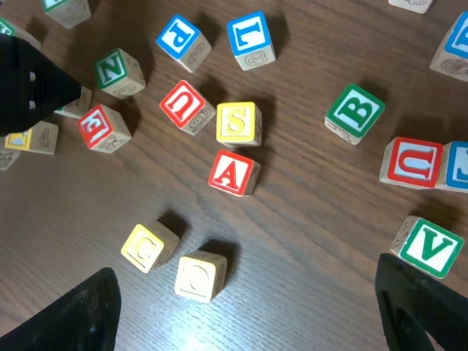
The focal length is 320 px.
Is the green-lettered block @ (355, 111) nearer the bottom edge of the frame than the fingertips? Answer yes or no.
No.
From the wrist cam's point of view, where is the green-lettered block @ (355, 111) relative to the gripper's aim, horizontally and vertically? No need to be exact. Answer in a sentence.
Depth aside, aligning with the green-lettered block @ (355, 111) needs a move of 8cm to the right and 2cm up.
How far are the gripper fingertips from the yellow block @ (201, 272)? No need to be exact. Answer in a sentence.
The Euclidean distance from the gripper fingertips to the yellow block @ (201, 272) is 15cm.
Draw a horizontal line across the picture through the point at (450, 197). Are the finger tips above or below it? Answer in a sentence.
In the picture, the finger tips are below the point at (450, 197).
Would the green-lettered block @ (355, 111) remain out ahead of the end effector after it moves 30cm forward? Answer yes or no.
No.
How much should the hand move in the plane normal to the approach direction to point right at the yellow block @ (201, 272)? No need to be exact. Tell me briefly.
You'd move 3cm to the left and 10cm down.
